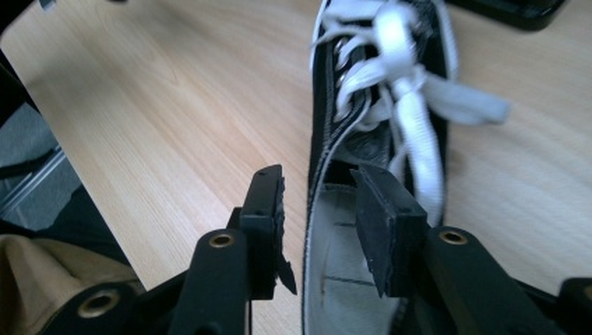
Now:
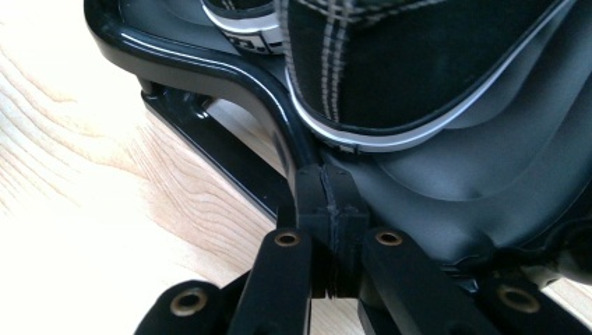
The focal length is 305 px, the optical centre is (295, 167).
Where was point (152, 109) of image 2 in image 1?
out of view
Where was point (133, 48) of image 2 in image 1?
out of view
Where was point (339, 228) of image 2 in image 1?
moved
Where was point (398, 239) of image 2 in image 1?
on the gripper
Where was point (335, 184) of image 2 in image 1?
on the gripper
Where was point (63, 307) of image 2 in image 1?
[246, 72]
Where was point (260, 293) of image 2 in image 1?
on the gripper
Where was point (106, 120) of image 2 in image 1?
out of view
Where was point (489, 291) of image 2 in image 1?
on the gripper
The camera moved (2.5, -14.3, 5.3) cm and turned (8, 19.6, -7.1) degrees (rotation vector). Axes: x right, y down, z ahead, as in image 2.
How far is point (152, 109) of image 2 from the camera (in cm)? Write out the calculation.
In image 1: out of view, so can't triangulate
Depth by eye ≈ 25.5 cm
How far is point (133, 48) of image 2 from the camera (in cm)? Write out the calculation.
In image 1: out of view, so can't triangulate
Depth by eye ≈ 15.4 cm
